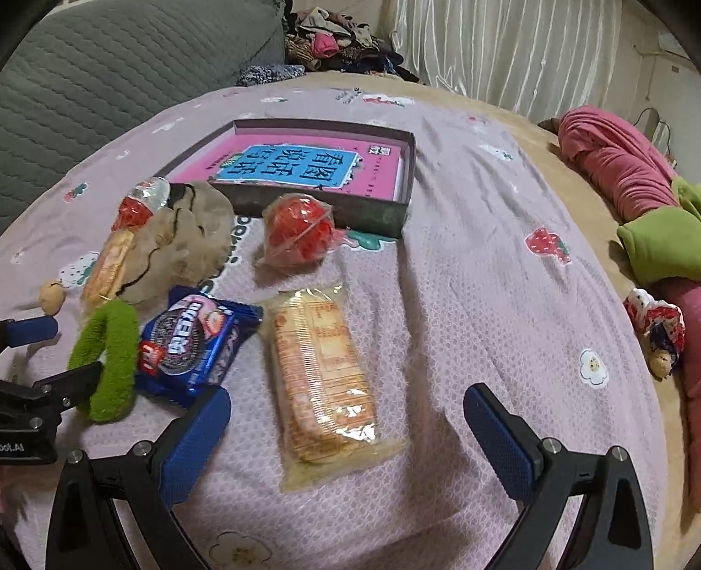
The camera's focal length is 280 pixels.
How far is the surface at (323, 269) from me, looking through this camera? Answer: Maybe 0.203 m.
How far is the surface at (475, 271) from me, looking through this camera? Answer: Maybe 0.214 m.
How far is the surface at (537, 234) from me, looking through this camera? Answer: Maybe 0.270 m.
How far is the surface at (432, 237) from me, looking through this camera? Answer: Maybe 0.243 m.
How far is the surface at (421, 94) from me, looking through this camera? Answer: Maybe 0.907 m.
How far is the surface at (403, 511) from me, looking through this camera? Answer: Maybe 0.099 m.
